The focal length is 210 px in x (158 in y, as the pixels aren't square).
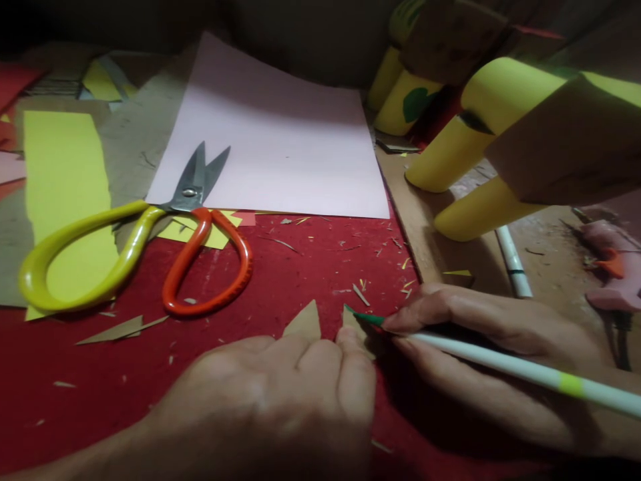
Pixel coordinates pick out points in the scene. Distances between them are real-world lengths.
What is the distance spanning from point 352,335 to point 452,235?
14.6cm

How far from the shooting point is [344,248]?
179 mm

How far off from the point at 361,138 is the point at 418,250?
19.7 cm

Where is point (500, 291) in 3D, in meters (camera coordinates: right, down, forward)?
(0.150, 0.056, 0.174)

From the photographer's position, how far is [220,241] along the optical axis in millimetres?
163

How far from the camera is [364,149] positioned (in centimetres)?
24.9

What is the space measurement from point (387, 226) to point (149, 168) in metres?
0.216

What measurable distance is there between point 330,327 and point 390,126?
1.063 ft

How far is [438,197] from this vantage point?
232 millimetres

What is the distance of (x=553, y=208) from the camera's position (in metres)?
0.258

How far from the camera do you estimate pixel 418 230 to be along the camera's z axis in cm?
19.6

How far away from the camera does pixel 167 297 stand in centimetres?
12.9

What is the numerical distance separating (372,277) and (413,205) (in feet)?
0.372

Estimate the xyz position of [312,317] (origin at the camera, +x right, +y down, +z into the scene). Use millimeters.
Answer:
(-5, 69, 142)

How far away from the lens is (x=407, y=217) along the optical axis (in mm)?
204

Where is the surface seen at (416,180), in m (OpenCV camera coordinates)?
(0.105, -0.087, 0.230)

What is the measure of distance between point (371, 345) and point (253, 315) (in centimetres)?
8.2

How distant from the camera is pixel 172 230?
0.161 m
